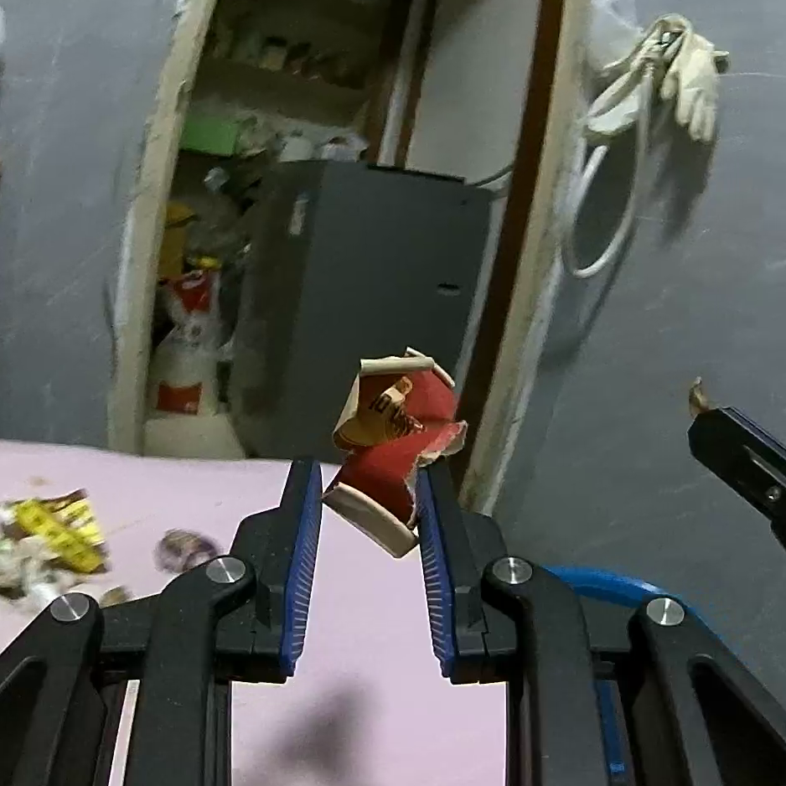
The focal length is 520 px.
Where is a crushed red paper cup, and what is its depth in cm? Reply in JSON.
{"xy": [395, 425], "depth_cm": 12.6}
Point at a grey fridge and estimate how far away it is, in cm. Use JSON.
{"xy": [362, 258], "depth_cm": 118.8}
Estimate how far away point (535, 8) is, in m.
1.184
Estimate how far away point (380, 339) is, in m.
1.269
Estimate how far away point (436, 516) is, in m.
0.096
